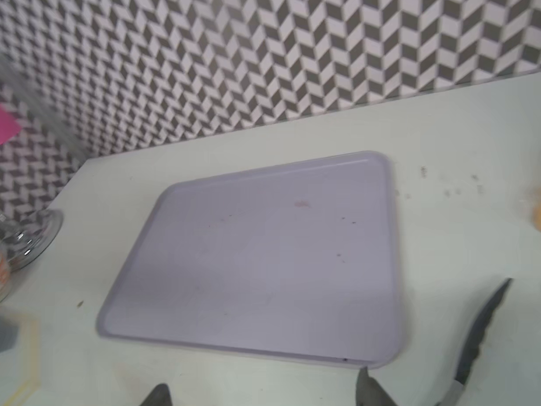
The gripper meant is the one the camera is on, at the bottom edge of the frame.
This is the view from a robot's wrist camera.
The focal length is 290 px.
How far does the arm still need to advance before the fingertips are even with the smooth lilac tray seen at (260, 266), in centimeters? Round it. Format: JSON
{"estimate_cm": 24}
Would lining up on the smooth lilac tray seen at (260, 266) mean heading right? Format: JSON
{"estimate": true}
